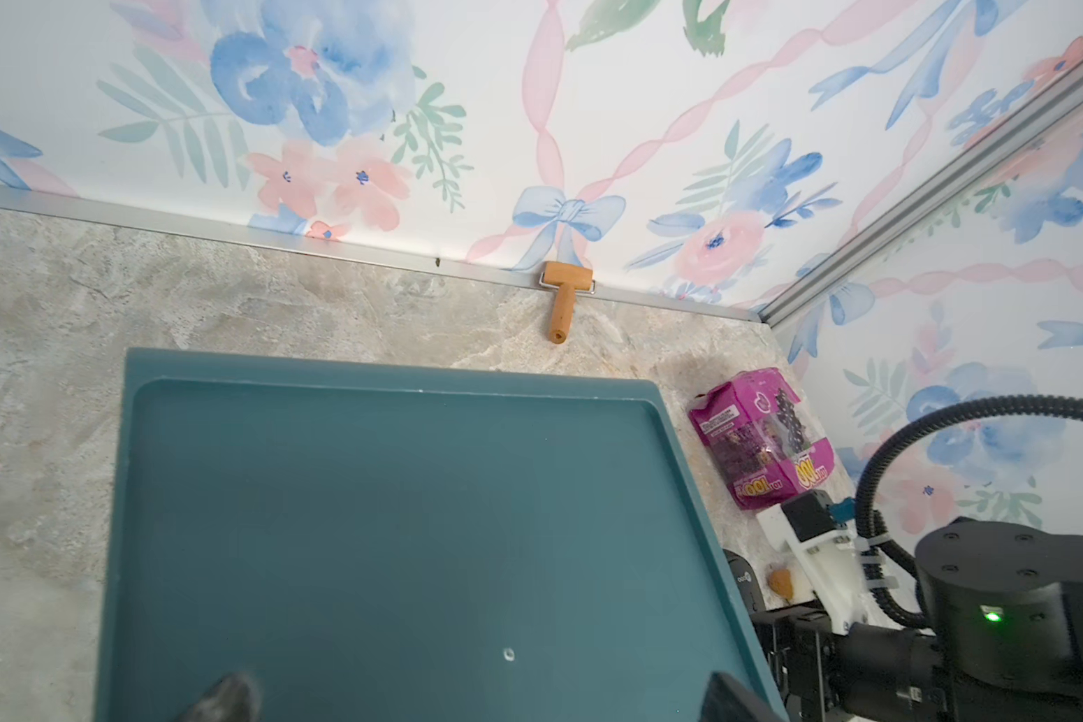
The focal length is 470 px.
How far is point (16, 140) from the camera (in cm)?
34.7
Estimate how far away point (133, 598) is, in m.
0.11
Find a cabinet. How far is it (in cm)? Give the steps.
Pixel: (400, 507)
Opposite edges: (105, 587), (751, 630)
Apparent size = sqrt((751 - 105)^2 + (630 - 587)^2) = 647 px
Real size ≈ 20.1 cm
Depth = focal length * real size / apparent size = 470 * 20.1 / 647 = 14.6 cm
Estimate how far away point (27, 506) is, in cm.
27.8
